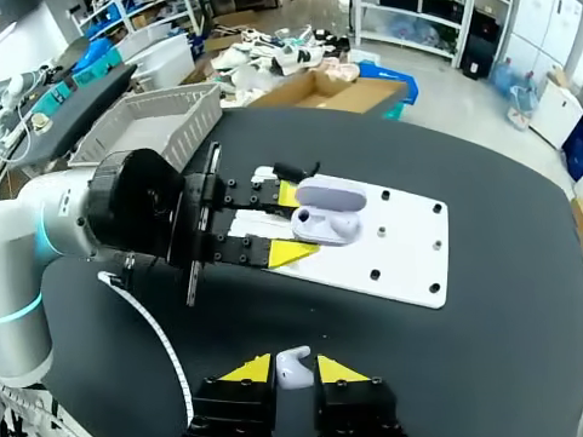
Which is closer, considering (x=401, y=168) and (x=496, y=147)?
(x=401, y=168)

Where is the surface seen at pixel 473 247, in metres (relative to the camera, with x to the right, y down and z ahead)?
(0.264, 0.031, 0.303)

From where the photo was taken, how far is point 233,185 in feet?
0.648

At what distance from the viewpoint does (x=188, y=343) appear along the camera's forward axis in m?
0.280

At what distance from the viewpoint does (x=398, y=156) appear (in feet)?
1.315

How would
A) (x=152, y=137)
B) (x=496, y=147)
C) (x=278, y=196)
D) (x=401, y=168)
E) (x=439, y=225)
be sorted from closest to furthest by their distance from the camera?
(x=278, y=196) → (x=439, y=225) → (x=401, y=168) → (x=152, y=137) → (x=496, y=147)

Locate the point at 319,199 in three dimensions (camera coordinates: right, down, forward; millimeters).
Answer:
(19, -13, 171)

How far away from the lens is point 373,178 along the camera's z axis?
0.379 meters

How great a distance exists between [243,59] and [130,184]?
1344 mm

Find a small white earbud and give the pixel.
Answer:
(293, 367)

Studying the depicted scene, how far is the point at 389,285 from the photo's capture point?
0.936 ft

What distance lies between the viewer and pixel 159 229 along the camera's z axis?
16.7 centimetres

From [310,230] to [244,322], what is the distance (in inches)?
7.10

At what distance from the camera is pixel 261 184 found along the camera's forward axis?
0.645 ft

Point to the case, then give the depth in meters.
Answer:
[325,218], 0.173 meters

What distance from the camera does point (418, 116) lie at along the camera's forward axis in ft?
5.318

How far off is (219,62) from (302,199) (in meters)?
1.371

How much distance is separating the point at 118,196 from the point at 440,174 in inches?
17.06

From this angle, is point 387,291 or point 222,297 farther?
point 222,297
